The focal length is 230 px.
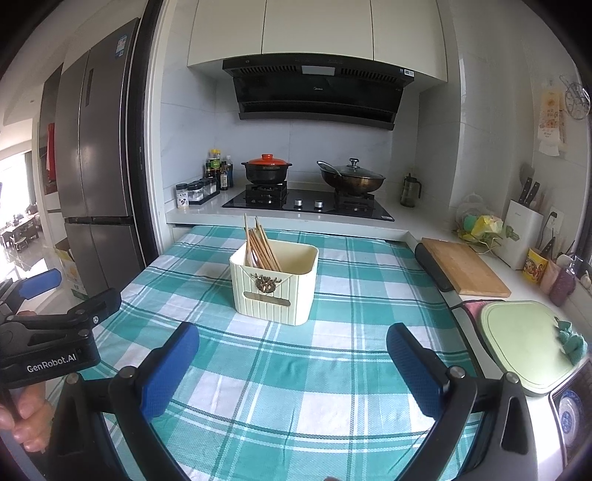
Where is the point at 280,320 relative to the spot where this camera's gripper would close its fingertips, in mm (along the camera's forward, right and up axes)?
(320, -24, -95)

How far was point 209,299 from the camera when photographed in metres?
0.50

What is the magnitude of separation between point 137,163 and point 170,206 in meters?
0.26

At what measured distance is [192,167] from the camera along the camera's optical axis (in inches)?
41.75

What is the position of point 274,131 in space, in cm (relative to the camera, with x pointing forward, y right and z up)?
(121.2, -10.3, 74.2)

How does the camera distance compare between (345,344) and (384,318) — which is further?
(384,318)

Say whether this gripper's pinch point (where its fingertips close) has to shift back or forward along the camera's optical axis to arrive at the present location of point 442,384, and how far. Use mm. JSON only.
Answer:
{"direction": "back", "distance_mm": 66}

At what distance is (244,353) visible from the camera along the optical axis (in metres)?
0.38

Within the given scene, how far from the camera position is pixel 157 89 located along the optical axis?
60.4 cm

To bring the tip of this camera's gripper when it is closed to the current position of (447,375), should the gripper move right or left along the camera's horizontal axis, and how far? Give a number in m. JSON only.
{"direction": "right", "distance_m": 0.062}

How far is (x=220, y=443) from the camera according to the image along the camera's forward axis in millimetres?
221

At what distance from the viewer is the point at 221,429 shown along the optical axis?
9.55 inches

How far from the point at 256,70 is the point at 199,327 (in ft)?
3.65

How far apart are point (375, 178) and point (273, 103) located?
0.68 metres

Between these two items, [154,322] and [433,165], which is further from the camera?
[433,165]

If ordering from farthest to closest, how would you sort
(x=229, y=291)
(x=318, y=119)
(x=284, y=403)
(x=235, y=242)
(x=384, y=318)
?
(x=318, y=119) → (x=235, y=242) → (x=229, y=291) → (x=384, y=318) → (x=284, y=403)

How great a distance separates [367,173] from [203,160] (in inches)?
35.53

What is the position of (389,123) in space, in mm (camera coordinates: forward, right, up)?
(1023, 546, 737)

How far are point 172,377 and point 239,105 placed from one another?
1334mm

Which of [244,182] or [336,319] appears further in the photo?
[244,182]

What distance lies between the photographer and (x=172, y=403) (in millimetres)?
264

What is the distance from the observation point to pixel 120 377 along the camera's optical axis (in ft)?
0.20

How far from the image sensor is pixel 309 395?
12.13 inches

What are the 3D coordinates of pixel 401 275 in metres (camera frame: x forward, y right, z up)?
(0.625, 0.329, -0.061)

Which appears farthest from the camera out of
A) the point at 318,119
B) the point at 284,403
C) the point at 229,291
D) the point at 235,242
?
the point at 318,119

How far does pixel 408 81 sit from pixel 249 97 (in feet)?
2.69

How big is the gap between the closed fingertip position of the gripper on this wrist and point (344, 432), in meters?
0.26
